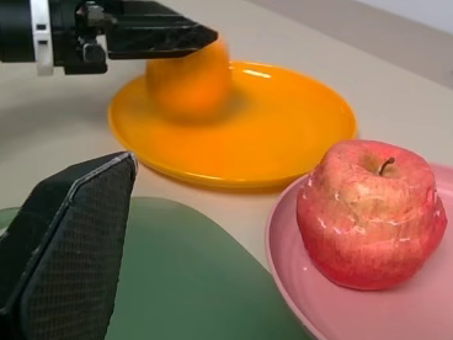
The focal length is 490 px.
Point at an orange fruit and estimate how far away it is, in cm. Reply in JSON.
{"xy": [188, 84], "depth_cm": 38.1}
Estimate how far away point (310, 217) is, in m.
0.254
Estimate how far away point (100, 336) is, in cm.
8.0
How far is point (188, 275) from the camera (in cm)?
26.2
